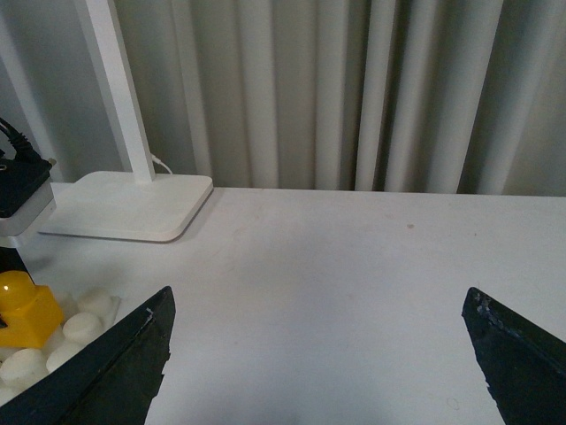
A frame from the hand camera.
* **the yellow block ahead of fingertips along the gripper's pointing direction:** 113mm.
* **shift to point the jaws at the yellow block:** 196mm to the left / 120mm down.
